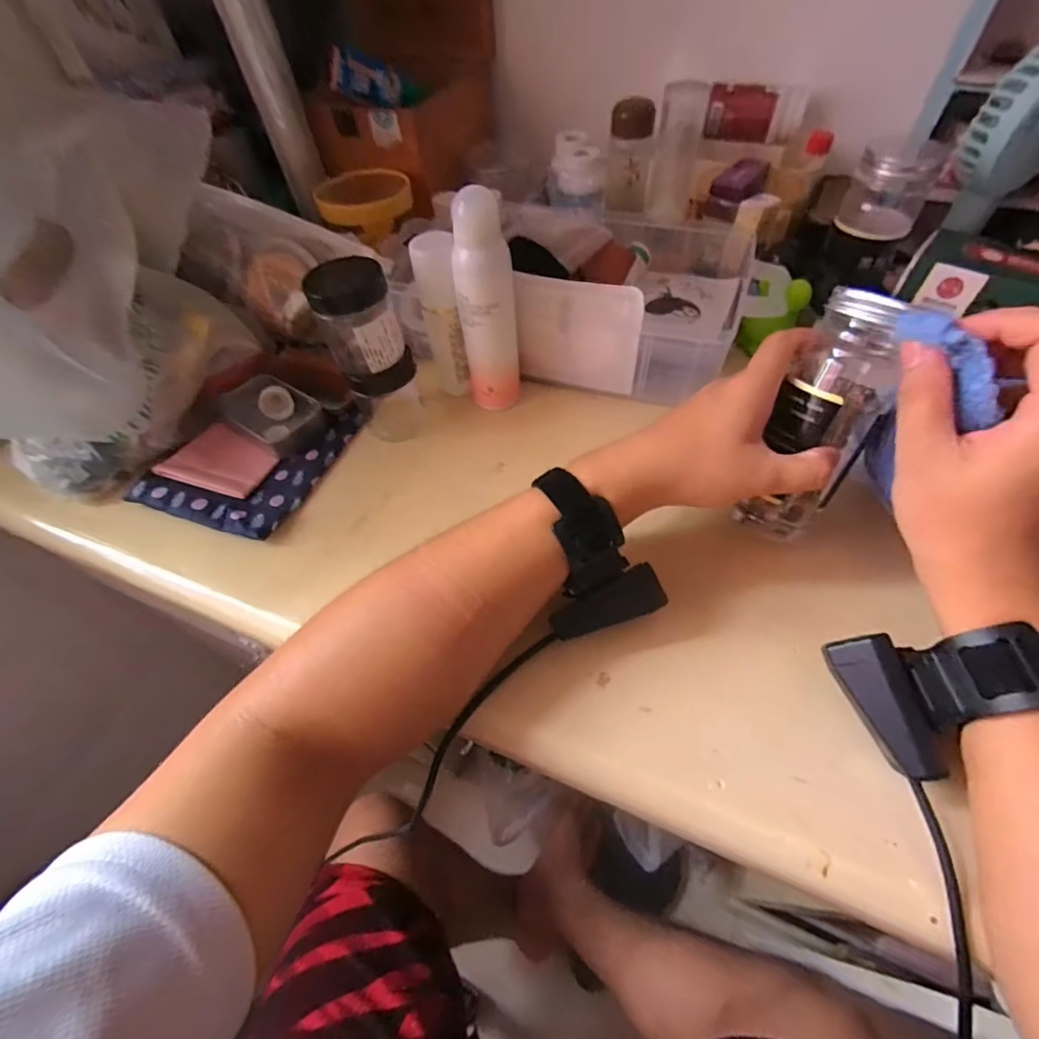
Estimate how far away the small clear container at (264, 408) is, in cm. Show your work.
Opposite edges: (229, 391), (312, 435)
Real span: about 8.6 cm
Span in pixels = sqrt((312 - 229)^2 + (435 - 391)^2) = 94 px
Focal length: about 480 px
Distance from the camera = focal length * real span / span in pixels = 480 * 8.6 / 94 = 43.9 cm
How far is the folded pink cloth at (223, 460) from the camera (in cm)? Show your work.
Opposite edges: (153, 472), (279, 455)
Real span: about 11.0 cm
Span in pixels = sqrt((279 - 153)^2 + (472 - 455)^2) = 127 px
Distance from the camera = focal length * real span / span in pixels = 480 * 11.0 / 127 = 41.6 cm
